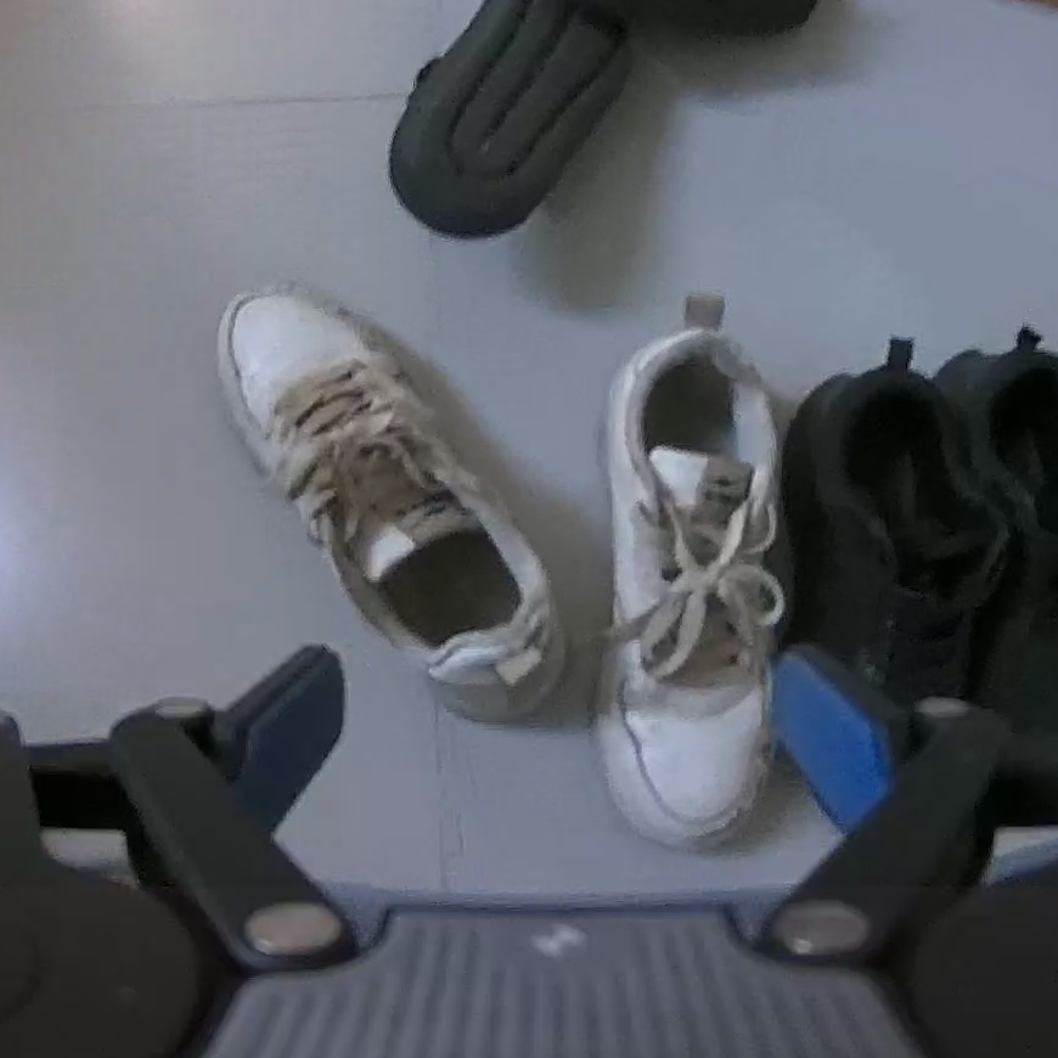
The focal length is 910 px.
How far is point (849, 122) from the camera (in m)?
0.674
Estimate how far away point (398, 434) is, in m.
0.445
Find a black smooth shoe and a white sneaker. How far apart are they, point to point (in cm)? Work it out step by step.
Black smooth shoe: at (1035, 456), depth ≈ 55.7 cm
White sneaker: at (380, 523), depth ≈ 43.3 cm
Difference across the image ≈ 41.3 cm
Depth difference = 55.7 - 43.3 = 12.4 cm
Total distance = √(difference across the image² + depth difference²) = √(41.3² + 12.4²) = 43.1 cm
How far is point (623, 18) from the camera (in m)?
0.583
